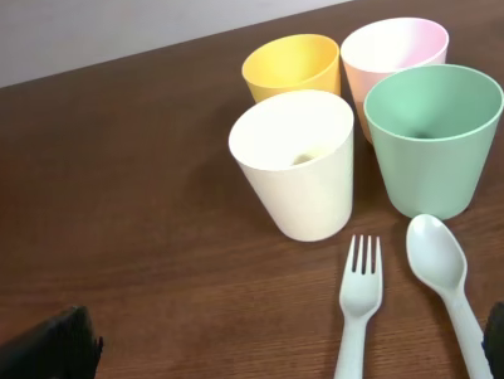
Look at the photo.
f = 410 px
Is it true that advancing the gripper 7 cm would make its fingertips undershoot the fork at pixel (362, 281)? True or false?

True

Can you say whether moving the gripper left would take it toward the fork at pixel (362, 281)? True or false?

False

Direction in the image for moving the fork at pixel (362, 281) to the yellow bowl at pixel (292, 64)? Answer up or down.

Up

